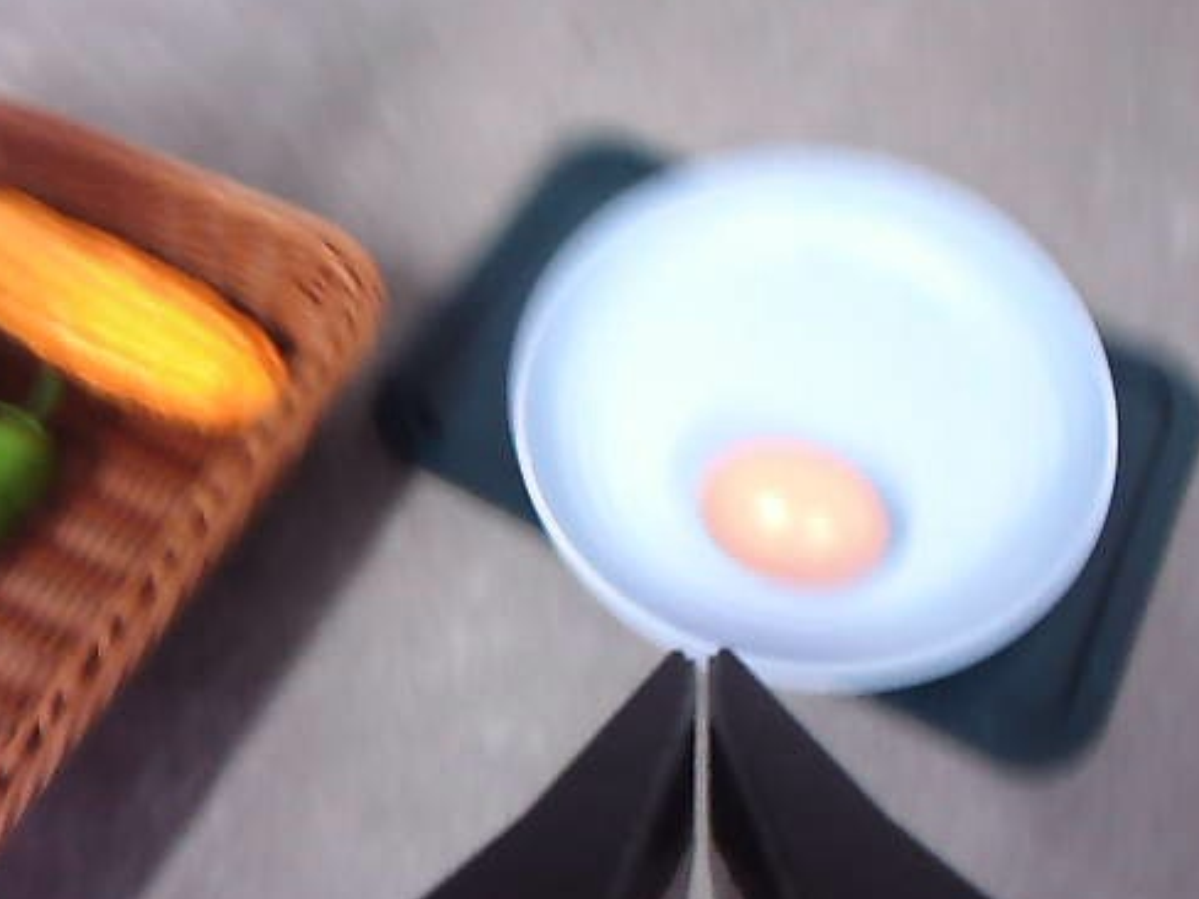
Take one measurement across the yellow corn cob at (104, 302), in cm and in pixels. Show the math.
Physical span: about 4.8 cm
Edge pixels: (68, 373), (134, 247)
Span in the image = sqrt((134 - 68)^2 + (373 - 247)^2) = 142 px
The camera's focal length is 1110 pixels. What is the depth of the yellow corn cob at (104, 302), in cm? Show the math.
Distance = focal length * physical span / span in the image = 1110 * 4.8 / 142 = 37.5 cm
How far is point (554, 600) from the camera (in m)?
0.368
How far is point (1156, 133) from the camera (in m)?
0.478
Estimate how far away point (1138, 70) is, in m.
0.498
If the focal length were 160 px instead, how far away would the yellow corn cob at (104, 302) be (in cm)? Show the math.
Distance = focal length * physical span / span in the image = 160 * 4.8 / 142 = 5.4 cm
